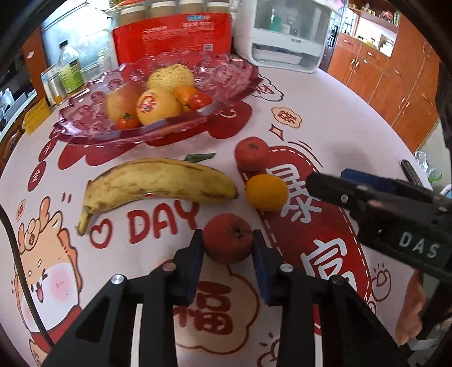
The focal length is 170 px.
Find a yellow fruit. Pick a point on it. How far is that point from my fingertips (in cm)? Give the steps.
Where the fingertips would meet: at (224, 236), depth ≈ 13.1 cm
Yellow fruit: at (267, 192), depth ≈ 13.6 cm
Forward = object depth − fingertip depth = 13.6 − 13.1 = 0.5 cm
Right of the fingertips ≈ 3.4 cm
Down from the fingertips ≈ -3.3 cm
Distance = √(forward² + right² + down²) = √(0.5² + 3.4² + (-3.3)²) = 4.8 cm
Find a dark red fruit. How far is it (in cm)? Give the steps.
Pixel: (226, 235)
Opposite edges: (203, 238), (252, 238)
Size in pixels = 252 − 203 = 49 px
Actual size ≈ 3.1 cm
Depth = focal length × actual size / size in pixels = 170 × 3.1 / 49 = 10.8 cm
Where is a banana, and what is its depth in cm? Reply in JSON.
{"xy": [168, 179], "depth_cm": 13.2}
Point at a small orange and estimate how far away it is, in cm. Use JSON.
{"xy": [182, 93], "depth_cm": 19.4}
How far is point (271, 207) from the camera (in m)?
0.138
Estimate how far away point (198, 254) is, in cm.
9.5
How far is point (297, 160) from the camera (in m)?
0.192
